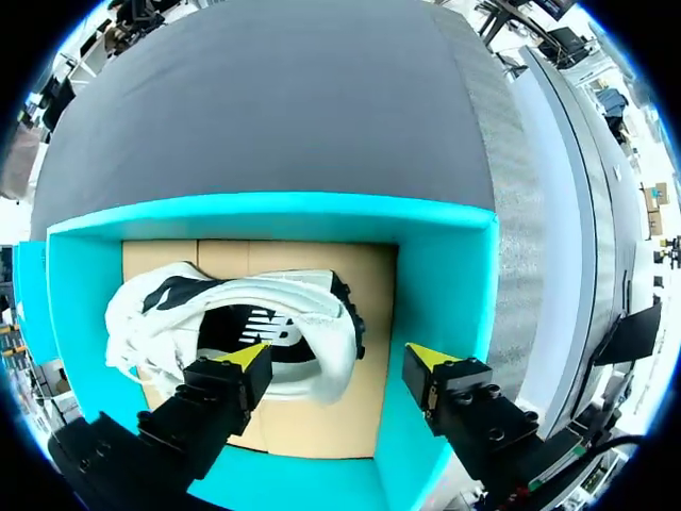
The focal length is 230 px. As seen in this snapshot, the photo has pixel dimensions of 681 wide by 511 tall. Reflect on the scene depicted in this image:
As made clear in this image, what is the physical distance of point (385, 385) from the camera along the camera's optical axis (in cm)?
22.1

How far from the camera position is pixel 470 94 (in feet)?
0.757

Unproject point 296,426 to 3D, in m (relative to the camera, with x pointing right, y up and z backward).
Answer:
(-0.051, -0.199, -0.214)

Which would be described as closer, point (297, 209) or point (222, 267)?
point (297, 209)

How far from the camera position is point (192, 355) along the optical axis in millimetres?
106

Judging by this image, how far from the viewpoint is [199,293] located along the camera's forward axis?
127mm

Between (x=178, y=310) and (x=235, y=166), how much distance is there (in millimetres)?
169

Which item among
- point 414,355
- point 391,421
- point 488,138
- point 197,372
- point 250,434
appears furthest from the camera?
point 488,138

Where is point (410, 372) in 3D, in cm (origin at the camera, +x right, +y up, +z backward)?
(3.4, -5.3, -9.4)

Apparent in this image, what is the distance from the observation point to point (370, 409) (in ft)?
0.723

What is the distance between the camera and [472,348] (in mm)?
89

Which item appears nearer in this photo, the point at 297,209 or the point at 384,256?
the point at 297,209

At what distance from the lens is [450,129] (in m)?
0.227

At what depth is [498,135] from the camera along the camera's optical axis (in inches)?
9.21

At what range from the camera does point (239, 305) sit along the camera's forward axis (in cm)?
16.4

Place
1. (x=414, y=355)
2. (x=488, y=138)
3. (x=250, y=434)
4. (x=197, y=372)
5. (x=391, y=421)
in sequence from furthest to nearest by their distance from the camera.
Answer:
(x=488, y=138), (x=250, y=434), (x=391, y=421), (x=414, y=355), (x=197, y=372)

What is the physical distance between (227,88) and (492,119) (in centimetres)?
38.9

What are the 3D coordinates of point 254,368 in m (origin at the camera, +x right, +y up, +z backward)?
(-0.036, -0.046, -0.083)

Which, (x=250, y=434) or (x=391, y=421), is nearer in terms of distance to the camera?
(x=391, y=421)

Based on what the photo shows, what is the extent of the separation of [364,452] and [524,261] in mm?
341

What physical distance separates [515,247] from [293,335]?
11.46 inches

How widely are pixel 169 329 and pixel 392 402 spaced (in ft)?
0.690

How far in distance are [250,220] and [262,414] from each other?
236 mm
